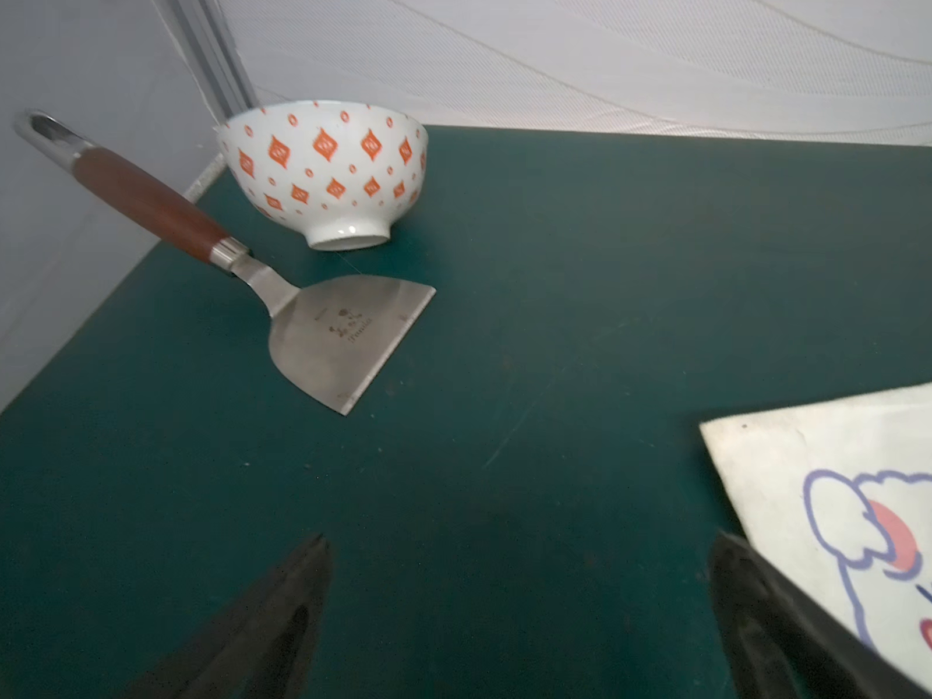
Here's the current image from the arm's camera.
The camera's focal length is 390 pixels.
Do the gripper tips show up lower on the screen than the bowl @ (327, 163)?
yes
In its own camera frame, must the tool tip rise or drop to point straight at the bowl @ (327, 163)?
up
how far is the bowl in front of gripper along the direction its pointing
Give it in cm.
approximately 15.5 centimetres
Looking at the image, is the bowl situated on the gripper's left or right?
left
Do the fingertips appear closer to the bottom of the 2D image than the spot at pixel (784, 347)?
yes
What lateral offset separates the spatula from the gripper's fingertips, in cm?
left by 10.4 centimetres
